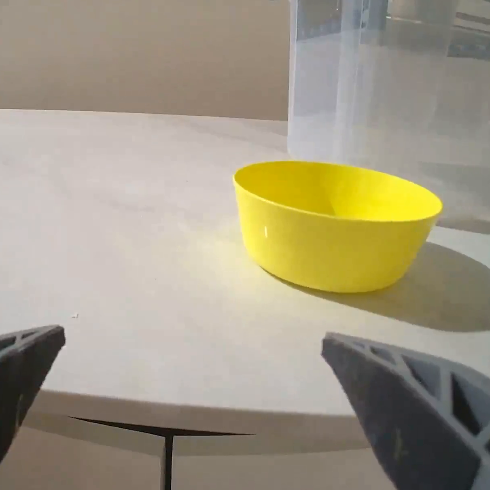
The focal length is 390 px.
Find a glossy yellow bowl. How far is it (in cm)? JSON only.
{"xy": [335, 224], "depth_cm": 17.5}
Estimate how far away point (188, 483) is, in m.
0.133
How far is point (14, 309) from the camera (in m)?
0.178
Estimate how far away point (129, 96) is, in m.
1.156
